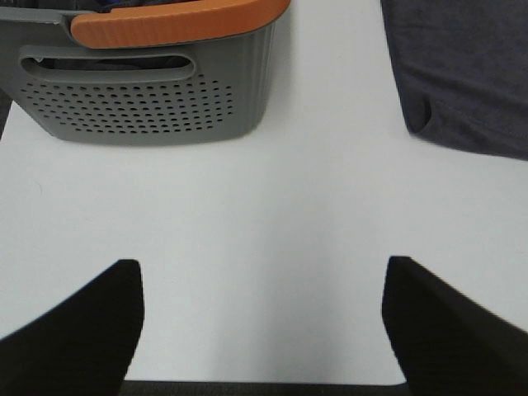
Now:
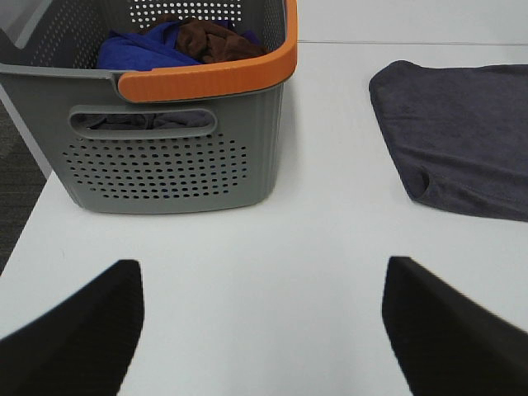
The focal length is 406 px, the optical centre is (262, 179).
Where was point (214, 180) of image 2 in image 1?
[196, 117]
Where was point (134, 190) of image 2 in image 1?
[108, 126]
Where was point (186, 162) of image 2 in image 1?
[164, 102]
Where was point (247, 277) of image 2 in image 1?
[232, 217]
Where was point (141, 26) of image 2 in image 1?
out of view
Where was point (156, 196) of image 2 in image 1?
[133, 131]
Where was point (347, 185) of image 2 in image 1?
[343, 113]
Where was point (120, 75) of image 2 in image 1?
[72, 18]
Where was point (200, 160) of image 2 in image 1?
[180, 100]
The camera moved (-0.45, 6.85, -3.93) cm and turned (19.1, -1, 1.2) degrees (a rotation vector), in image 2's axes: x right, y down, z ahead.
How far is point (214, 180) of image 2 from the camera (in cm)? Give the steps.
Same point in image 1: (196, 117)
Lens distortion: small
With the camera's turn undone = (196, 117) rotated by (-19.1, 1, -1.2) degrees = (203, 255)
Disparity in y = 255 - 180 = 75 px
Pixels from centre = 255 - 179 = 76 px
Depth = (focal length × move down - pixels from centre × move ahead) / disparity = (406 × 6.85 - 76 × (-3.93)) / 75 = (2781.1 - (-298.68)) / 75 = 3079.78 / 75 = 41.1 cm
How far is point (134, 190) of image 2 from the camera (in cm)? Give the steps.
Same point in image 1: (108, 126)
Lens distortion: small
With the camera's turn undone = (108, 126) rotated by (-19.1, 1, -1.2) degrees = (114, 266)
Disparity in y = 266 - 190 = 76 px
Pixels from centre = 266 - 179 = 87 px
Depth = (focal length × move down - pixels from centre × move ahead) / disparity = (406 × 6.85 - 87 × (-3.93)) / 76 = (2781.1 - (-341.91)) / 76 = 3123.01 / 76 = 41.1 cm
